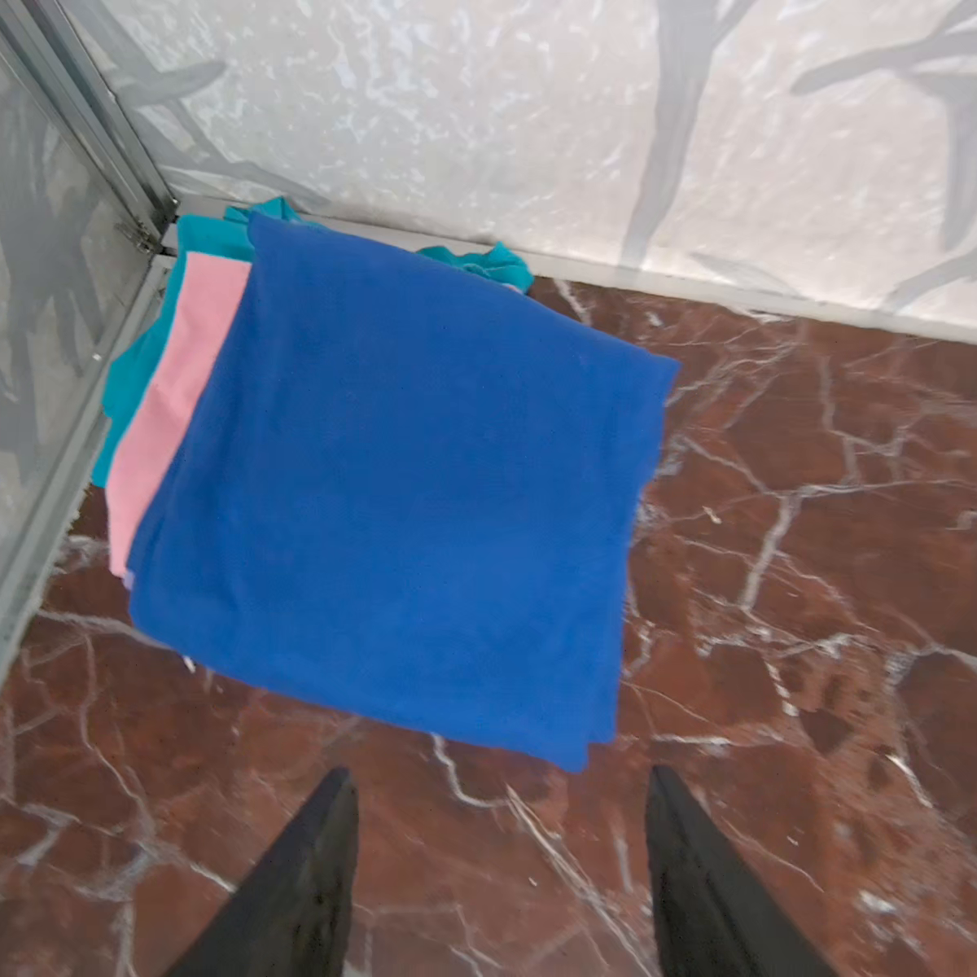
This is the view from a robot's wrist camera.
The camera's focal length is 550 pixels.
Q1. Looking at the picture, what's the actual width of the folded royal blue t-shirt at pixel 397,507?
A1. About 22.3 centimeters.

